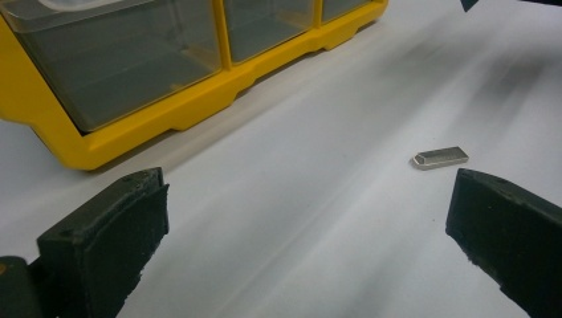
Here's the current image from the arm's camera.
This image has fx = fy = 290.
Judging from the image, how far is the stick at pixel [440, 158] from the surface at [184, 298] in inches?
Answer: 7.2
Which is nearest the camera out of the surface at [25, 86] and the surface at [137, 76]?
Answer: surface at [25, 86]
Find the depth of the stick at pixel [440, 158]. Use inches.
Answer: 7.8
depth of the surface at [391, 85]
Use inches.
Answer: 10.8
Given the surface at [184, 298] and the surface at [420, 139], return the one closer to the camera.
Answer: surface at [184, 298]
What's the distance to the surface at [298, 204] from the camera position in inches?
Answer: 7.0
In this picture, how far from the camera is the surface at [187, 248] in inches?
Answer: 6.2
How far is it from the surface at [391, 85] over to the surface at [298, 204] in inches?
Answer: 6.6
